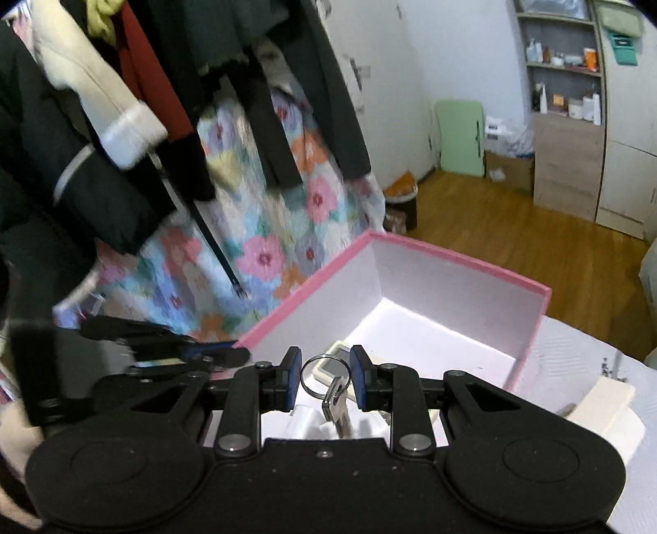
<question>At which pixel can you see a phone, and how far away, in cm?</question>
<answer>Can't see any phone</answer>
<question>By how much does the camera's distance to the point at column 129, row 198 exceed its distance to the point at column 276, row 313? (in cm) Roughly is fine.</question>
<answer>16 cm</answer>
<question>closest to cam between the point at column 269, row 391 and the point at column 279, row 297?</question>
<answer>The point at column 269, row 391</answer>
